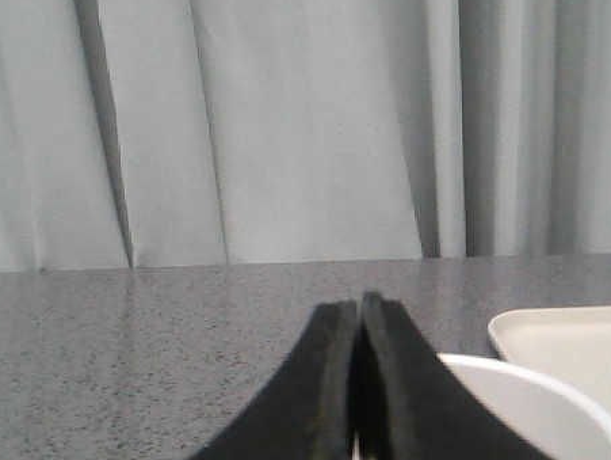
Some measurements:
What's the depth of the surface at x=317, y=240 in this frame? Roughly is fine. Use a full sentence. From where the picture was taken, the surface at x=317, y=240 is about 652 mm away.
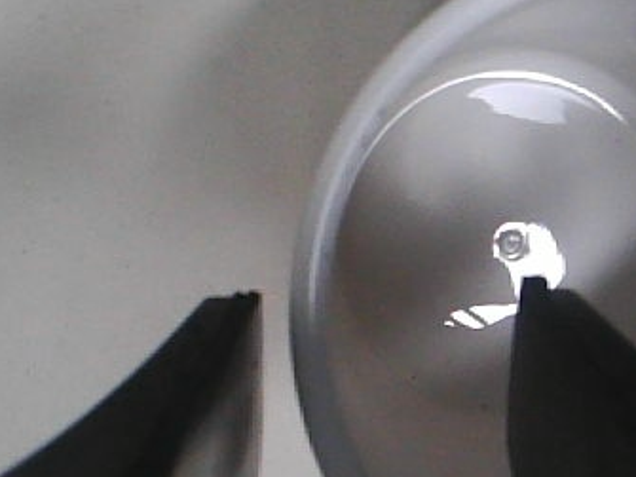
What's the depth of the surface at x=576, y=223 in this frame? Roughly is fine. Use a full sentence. From where the picture was taken, the surface at x=576, y=223 is about 198 mm away.
